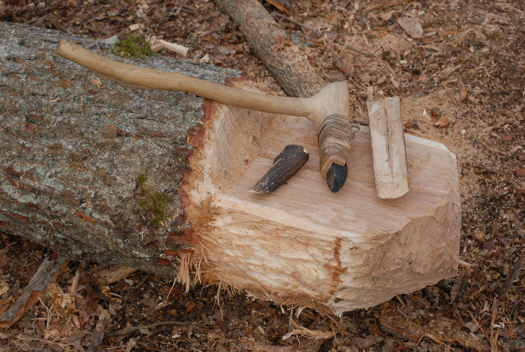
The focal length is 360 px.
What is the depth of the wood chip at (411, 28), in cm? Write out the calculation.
Opposite edges: (402, 17), (422, 37)
True span ≈ 34.0 cm
Span in pixels = √((422 − 402)² + (37 − 17)²) = 28 px
Distance from the camera = focal length × true span / span in pixels = 360 × 34.0 / 28 = 437.1 cm
